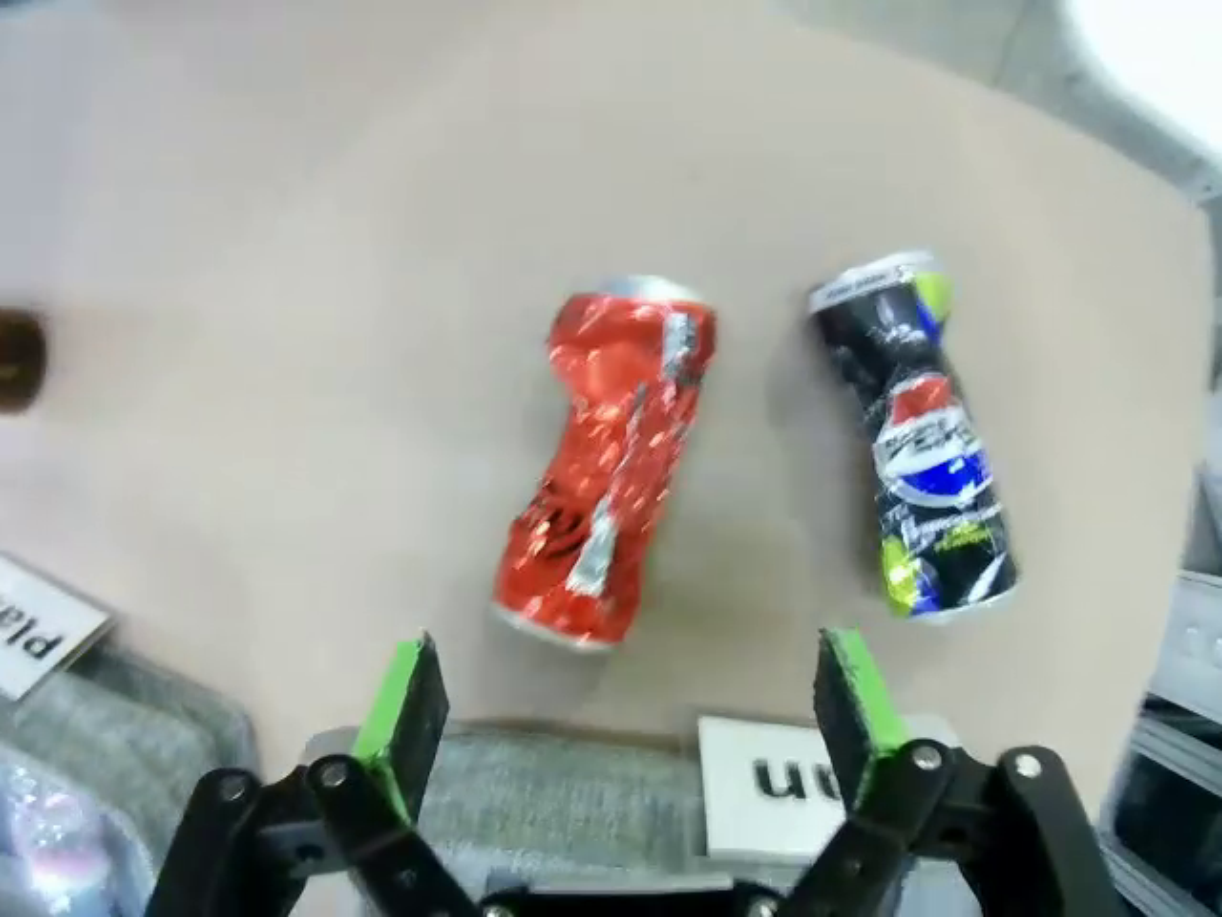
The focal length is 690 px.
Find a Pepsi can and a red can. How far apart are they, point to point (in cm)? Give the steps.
Pepsi can: pixel (917, 459), depth ≈ 23.1 cm
Red can: pixel (606, 490), depth ≈ 23.2 cm
Offset across the image ≈ 11.2 cm
Depth offset = 23.2 - 23.1 = 0.1 cm
Straight-line distance = √(offset across the image² + depth offset²) = √(11.2² + 0.1²) = 11.2 cm
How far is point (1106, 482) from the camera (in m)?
0.276
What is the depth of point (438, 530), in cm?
27.1
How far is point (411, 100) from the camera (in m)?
0.264
